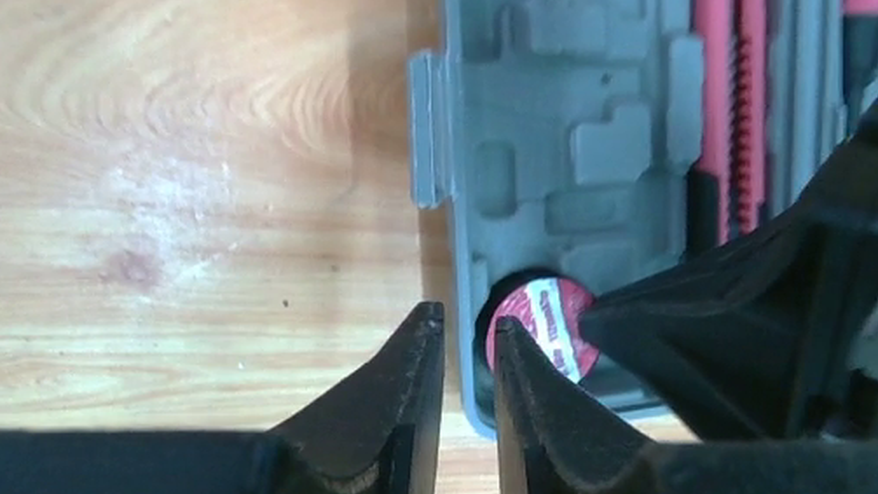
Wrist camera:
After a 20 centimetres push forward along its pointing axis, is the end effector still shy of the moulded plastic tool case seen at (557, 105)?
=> no
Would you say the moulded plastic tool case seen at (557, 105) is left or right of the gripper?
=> right
